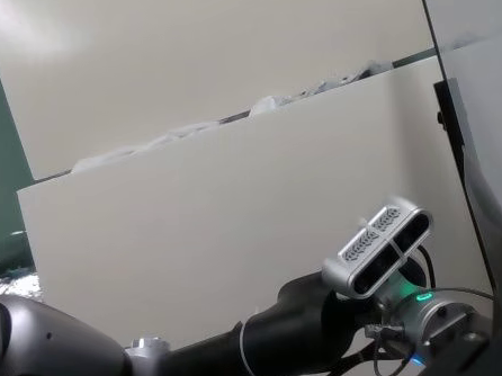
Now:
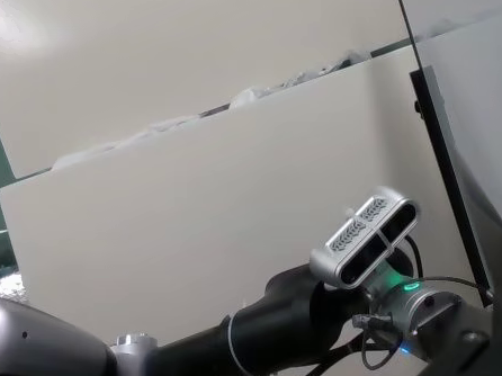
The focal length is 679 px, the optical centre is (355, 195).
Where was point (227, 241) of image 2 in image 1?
[244, 247]
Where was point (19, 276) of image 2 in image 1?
[36, 277]
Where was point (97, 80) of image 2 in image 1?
[118, 84]
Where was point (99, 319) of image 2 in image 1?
[114, 322]
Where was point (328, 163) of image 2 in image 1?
[346, 172]
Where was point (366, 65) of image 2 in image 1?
[388, 76]
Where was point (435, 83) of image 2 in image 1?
[458, 95]
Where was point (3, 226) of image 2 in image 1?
[22, 227]
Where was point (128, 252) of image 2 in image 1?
[145, 256]
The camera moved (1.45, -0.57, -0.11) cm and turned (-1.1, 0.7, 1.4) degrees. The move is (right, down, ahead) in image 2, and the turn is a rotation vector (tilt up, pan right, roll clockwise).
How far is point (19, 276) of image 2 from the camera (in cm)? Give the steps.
Same point in image 1: (36, 277)
Lens distortion: small
Corrected for the turn = (36, 277) rotated by (1.1, -0.7, -1.4) degrees = (28, 272)
Disparity in x = 28 - 19 = 9 px, too small to triangulate
Depth ≈ 116.0 cm
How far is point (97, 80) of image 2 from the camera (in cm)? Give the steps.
Same point in image 1: (118, 84)
Lens distortion: small
Corrected for the turn = (118, 84) rotated by (1.1, -0.7, -1.4) degrees = (105, 76)
Disparity in x = 105 - 97 = 8 px, too small to triangulate
Depth ≈ 123.9 cm
